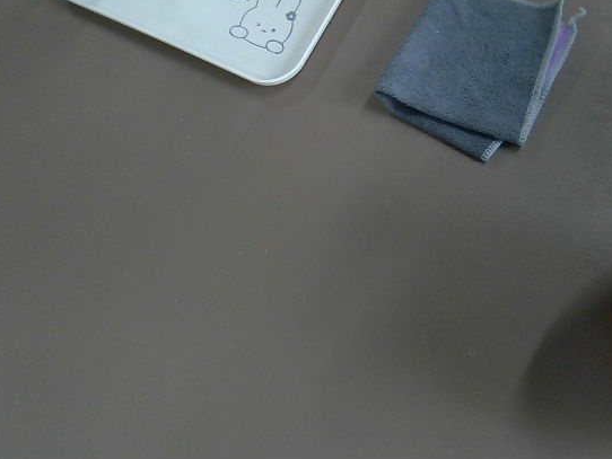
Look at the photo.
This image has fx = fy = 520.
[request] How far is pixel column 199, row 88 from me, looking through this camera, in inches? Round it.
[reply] around 19 inches
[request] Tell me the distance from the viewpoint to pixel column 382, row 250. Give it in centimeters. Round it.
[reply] around 41 centimeters
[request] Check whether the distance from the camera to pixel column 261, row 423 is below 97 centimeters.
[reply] yes
